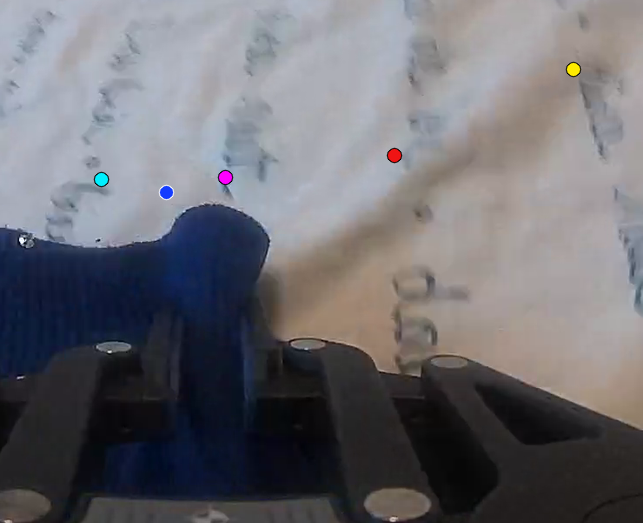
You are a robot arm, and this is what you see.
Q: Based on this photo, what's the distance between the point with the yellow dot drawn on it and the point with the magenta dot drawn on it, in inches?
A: 5.2 inches.
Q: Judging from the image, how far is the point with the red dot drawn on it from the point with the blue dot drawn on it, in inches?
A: 3.1 inches.
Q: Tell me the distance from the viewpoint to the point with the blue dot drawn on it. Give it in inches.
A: 8.7 inches.
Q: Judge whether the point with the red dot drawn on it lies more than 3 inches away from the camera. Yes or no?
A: Yes.
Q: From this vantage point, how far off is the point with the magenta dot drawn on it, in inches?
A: 8.7 inches.
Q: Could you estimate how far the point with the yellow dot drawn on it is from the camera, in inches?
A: 8.5 inches.
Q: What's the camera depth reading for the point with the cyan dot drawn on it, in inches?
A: 9.2 inches.
